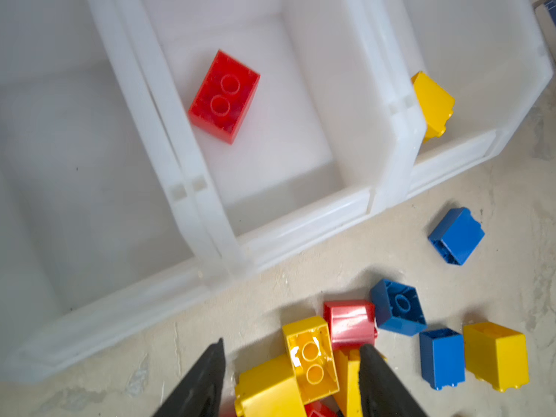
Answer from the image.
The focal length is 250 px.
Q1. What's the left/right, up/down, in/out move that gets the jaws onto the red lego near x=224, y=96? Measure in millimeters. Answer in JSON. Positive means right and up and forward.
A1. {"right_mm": -44, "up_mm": 79, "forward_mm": 126}

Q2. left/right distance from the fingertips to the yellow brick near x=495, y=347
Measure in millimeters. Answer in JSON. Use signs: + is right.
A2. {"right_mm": 171}

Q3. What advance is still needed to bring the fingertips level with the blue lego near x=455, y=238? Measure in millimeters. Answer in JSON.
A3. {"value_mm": 127}

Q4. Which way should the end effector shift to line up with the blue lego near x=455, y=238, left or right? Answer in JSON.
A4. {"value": "right"}

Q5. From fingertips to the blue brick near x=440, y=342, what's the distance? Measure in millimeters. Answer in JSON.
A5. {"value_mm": 184}

